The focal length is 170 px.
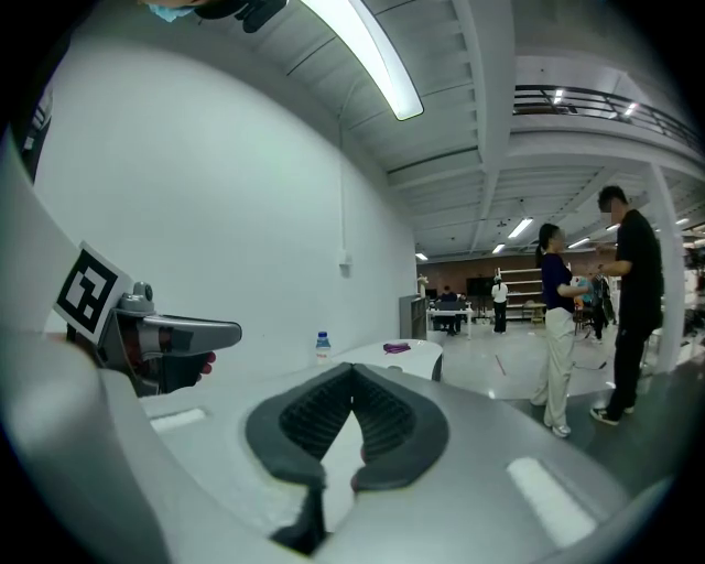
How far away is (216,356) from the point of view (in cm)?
42.9

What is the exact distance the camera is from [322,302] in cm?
86.9

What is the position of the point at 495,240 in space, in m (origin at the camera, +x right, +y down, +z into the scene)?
(4.319, -1.230, 4.184)

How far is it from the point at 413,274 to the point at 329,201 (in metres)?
1.922

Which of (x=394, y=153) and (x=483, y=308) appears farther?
(x=483, y=308)

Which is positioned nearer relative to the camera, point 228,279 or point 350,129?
point 228,279

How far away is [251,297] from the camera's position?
1.843 feet

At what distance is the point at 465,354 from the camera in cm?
283.8

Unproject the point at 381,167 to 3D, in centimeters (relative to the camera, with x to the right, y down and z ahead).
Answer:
(31.1, -135.8, 176.8)

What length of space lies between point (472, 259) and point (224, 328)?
6.289 m

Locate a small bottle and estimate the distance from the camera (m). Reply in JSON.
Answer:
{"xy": [322, 347], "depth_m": 0.696}

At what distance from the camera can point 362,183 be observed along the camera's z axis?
133.2cm

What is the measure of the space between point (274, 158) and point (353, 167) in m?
0.767

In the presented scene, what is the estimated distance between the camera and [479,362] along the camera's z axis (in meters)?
2.344

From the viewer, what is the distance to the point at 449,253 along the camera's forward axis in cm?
504.6

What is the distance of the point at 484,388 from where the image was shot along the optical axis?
5.280ft

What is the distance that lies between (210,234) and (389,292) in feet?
4.866
